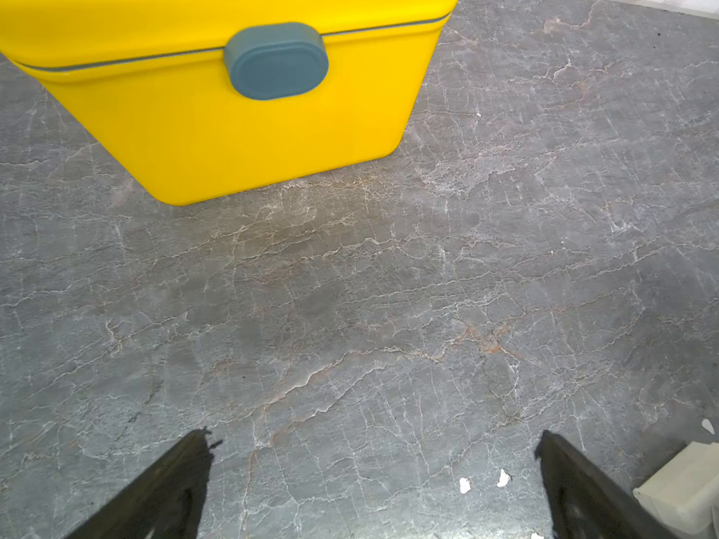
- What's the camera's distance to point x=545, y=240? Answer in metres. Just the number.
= 0.288
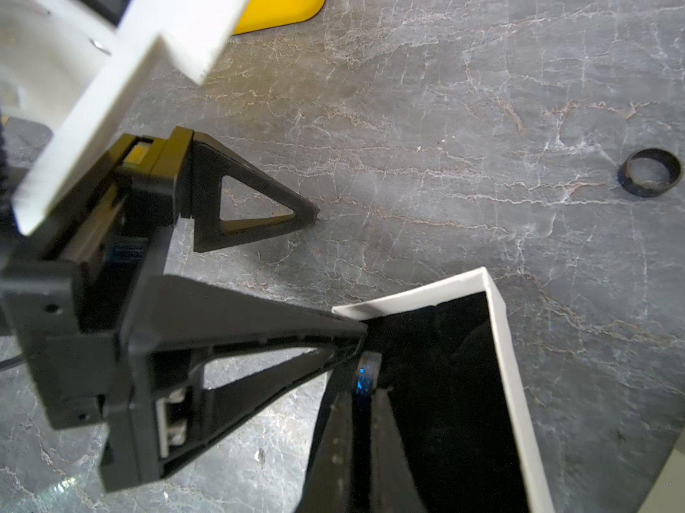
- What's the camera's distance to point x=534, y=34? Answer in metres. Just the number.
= 0.178
